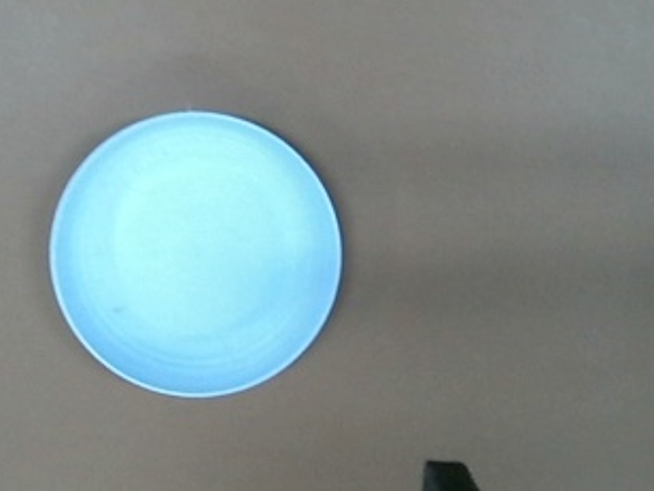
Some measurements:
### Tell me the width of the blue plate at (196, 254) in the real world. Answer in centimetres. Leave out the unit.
20.2

